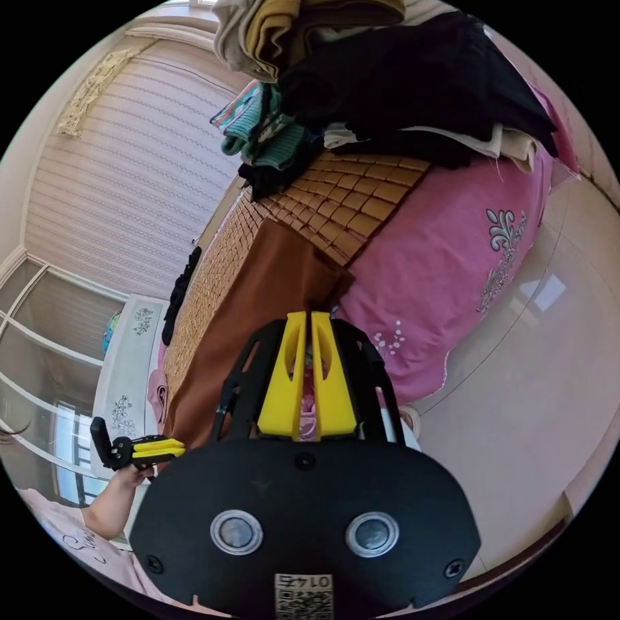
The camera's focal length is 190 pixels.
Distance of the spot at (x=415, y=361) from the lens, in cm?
Around 14.7cm.
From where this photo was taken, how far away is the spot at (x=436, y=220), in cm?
Around 12.5cm.
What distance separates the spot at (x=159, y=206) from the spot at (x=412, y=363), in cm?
Around 211.5cm.
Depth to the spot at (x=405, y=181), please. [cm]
Around 14.8cm.
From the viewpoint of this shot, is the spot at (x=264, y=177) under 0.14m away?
No.
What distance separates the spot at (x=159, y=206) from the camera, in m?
Around 1.259m.
